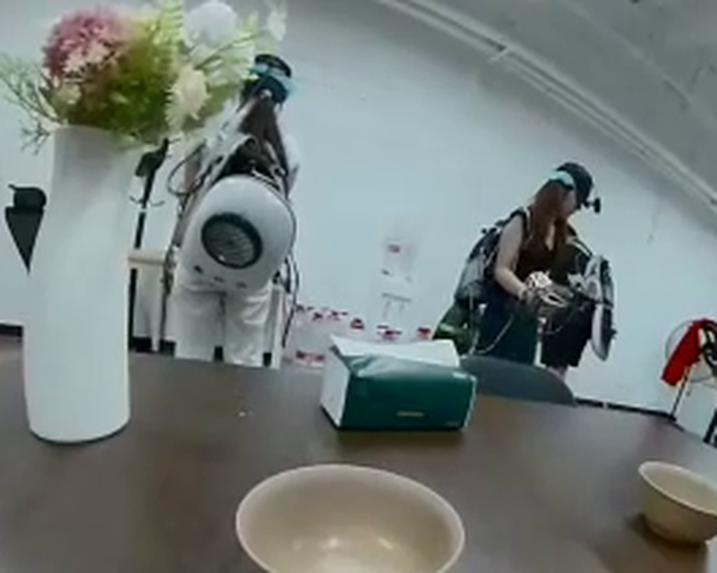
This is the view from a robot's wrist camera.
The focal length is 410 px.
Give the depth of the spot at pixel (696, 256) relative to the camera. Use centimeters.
378.4 cm
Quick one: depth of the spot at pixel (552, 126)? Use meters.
3.491 m
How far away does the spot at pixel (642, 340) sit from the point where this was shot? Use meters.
3.749 m
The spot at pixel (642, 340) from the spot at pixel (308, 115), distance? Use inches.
150.1 in
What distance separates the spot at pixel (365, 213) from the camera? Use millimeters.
3306 mm
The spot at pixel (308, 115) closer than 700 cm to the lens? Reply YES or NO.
YES
